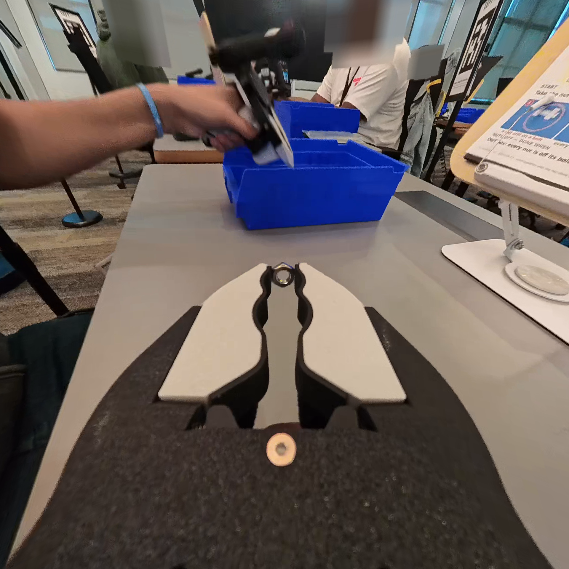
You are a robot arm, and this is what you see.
the spot at pixel [13, 341] depth (from camera): 34.7 cm
estimated 3D distance, the spot at pixel [35, 500] to the spot at pixel [207, 68]: 508.8 cm
dist the spot at pixel [307, 24] to the spot at pixel [455, 113]: 326.4 cm
proximity winner the spot at pixel [35, 500] vs the spot at pixel [307, 24]: The spot at pixel [35, 500]
